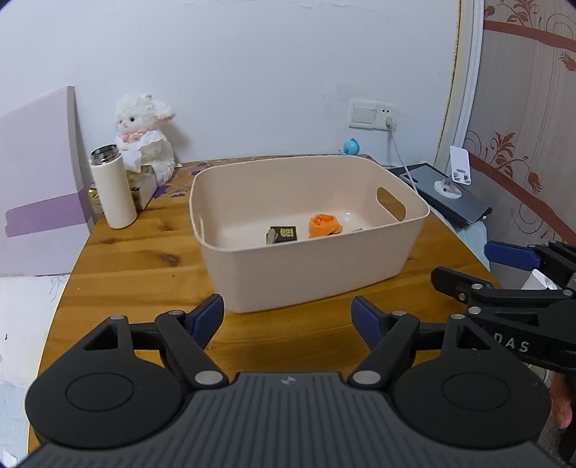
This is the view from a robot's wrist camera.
Prompt: what depth is the small blue figurine at
Roughly is fine.
Response: 70 centimeters

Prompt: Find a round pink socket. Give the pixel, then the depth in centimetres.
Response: Not found

Prompt: What is the Euclidean distance between the spot at pixel (422,84) and the wall socket at pixel (373,115)? Roughly is fine.
Response: 22 centimeters

Prompt: Find a dark tablet and give the pixel.
Response: (457,201)

Prompt: Give the pixel coordinates of the white plush lamb.
Response: (144,133)

